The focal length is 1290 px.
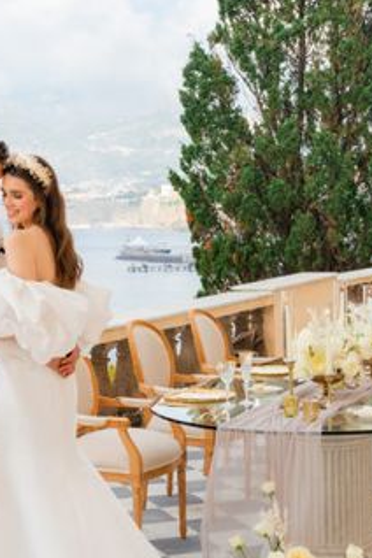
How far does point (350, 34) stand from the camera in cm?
1310

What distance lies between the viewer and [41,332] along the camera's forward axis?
3431 mm

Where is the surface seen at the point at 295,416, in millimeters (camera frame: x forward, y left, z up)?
(4422, -371, -466)

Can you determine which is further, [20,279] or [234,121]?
[234,121]

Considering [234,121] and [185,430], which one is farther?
[234,121]

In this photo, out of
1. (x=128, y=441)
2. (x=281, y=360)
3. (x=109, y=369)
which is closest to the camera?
(x=128, y=441)

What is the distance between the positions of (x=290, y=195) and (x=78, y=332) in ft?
32.0

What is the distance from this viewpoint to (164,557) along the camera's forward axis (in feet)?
16.1

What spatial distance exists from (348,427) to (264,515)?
40cm

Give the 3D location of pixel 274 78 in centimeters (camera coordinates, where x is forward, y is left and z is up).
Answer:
(1331, -91, 208)

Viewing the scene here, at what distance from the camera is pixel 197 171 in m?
13.6

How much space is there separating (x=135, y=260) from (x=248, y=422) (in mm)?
60349

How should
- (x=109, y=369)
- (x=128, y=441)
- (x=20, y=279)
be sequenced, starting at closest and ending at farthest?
(x=20, y=279)
(x=128, y=441)
(x=109, y=369)

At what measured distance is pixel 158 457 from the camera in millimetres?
5049

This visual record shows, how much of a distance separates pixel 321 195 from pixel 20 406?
9.65 metres

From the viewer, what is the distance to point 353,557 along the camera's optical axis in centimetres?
405

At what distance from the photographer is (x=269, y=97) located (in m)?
13.3

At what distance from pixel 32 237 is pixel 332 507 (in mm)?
1766

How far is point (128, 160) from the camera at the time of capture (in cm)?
5324

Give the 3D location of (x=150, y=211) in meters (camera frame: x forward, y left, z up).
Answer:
(31.31, 0.87, 1.64)

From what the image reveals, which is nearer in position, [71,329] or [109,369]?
[71,329]

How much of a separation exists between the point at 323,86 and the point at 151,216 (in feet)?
56.2

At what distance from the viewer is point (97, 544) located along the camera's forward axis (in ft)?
11.8
